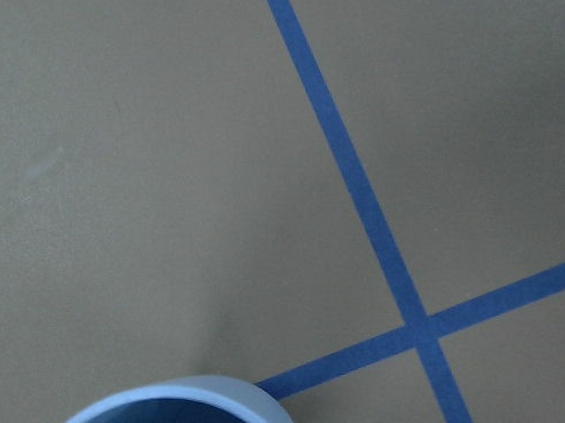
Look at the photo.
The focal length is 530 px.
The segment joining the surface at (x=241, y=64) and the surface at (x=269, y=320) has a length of 0.123 m.
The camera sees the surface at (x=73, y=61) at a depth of 0.275 m.
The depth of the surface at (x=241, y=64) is 0.259 m.
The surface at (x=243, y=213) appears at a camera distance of 0.249 m.
